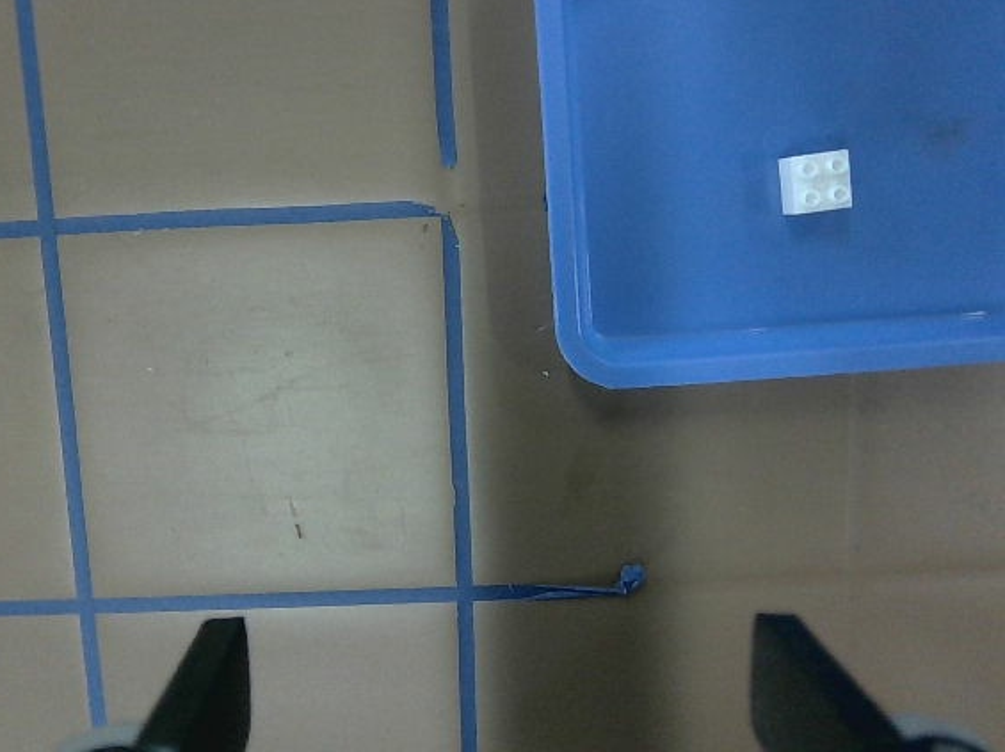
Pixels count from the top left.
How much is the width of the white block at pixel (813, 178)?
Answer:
37 mm
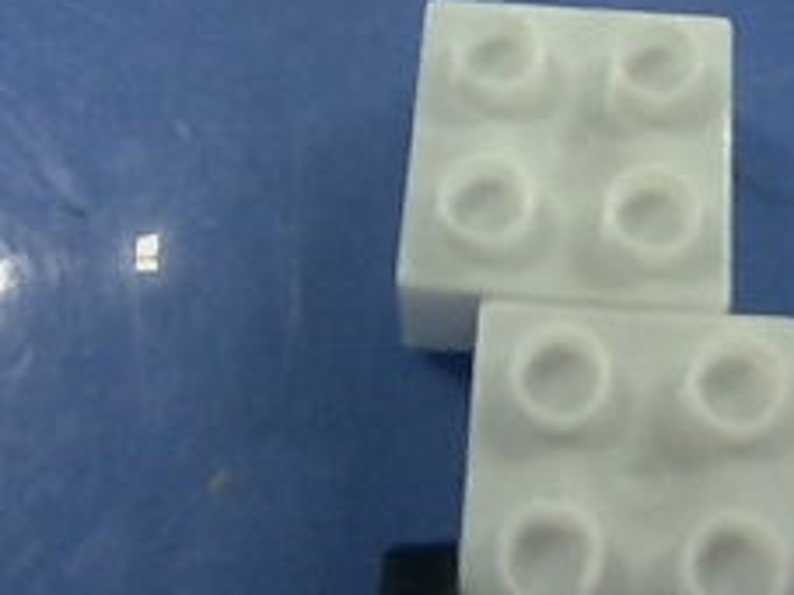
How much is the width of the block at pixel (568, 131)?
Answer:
32 mm
